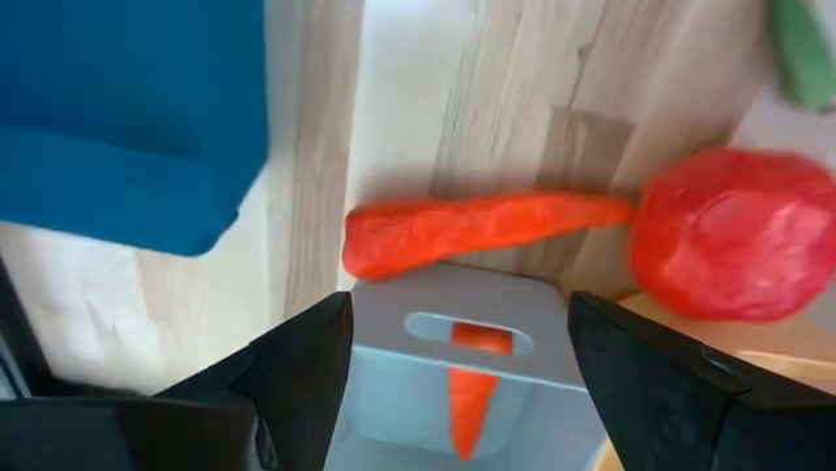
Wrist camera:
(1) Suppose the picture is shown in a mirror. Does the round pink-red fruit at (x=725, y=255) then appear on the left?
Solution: Yes
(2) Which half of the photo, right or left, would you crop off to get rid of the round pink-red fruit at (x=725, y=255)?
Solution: Right
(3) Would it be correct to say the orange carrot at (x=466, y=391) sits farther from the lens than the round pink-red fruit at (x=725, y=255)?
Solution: Yes
